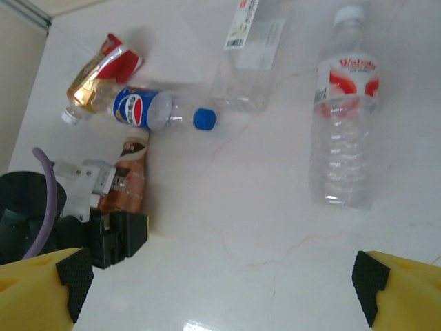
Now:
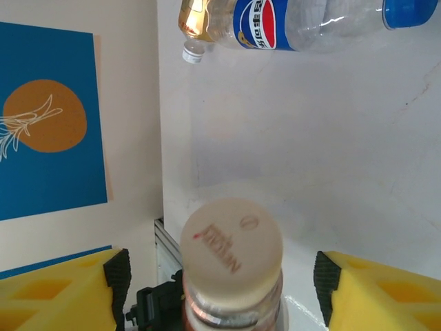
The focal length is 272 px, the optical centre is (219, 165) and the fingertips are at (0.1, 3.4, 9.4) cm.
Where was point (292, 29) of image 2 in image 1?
[151, 118]
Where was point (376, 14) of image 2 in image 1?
[191, 121]
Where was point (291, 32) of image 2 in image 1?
[150, 119]
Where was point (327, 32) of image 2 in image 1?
[170, 123]
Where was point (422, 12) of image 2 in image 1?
[208, 125]
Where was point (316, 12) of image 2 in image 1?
[164, 112]
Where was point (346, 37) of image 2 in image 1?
[179, 129]
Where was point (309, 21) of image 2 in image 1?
[160, 116]
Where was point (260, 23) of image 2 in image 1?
[132, 108]
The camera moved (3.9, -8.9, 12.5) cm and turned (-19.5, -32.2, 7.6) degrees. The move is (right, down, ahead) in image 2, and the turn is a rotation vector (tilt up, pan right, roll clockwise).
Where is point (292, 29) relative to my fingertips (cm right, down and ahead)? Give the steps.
Match in image 1: (151, 118)
Lens distortion: small, but the point shifts too little to triangulate reliably
Depth by eye ~ 22.4 cm
Right of the camera = (x - centre x) * depth / focal length = (292 - 219) * 22.4 / 272 = 6.0 cm
Down from the camera = (y - centre y) * depth / focal length = (29 - 165) * 22.4 / 272 = -11.2 cm
Offset = (right, down, depth) - fingertips = (6.0, -11.2, 22.4) - (0.1, 3.4, 9.4) = (5.9, -14.6, 13.0) cm
Would the fingertips close on that exact spot? no
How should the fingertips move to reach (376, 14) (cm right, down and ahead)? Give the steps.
Match in image 1: (191, 121)
Lens distortion: small
With the camera's turn undone = (191, 121) rotated by (19.5, 32.2, -7.6) degrees = (347, -4)
Shift in x = 347 - 376 = -29 px
Pixels from centre = 347 - 219 = 128 px
Depth = (focal length * move right - pixels from centre * move ahead) / shift = (272 * 3.9 - 128 * 12.5) / (-29) = (1060.8 - 1600) / (-29) = -539.2 / (-29) = 18.6 cm
Right of the camera ~ 10.9 cm
Down from the camera ~ -10.5 cm
Offset = (right, down, depth) - fingertips = (10.9, -10.5, 18.6) - (0.1, 3.4, 9.4) = (10.8, -13.9, 9.2) cm
Would the fingertips close on that exact spot? no
